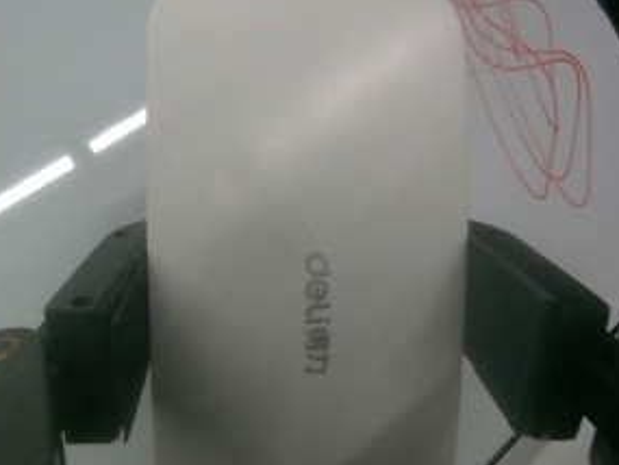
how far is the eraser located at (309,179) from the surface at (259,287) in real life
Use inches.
0.9 inches
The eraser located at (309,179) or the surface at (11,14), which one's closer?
The eraser located at (309,179)
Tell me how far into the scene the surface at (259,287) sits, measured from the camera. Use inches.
3.4 inches
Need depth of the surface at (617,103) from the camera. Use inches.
10.5 inches
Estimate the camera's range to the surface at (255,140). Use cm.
8.4 centimeters
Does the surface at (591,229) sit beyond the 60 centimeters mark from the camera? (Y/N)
N
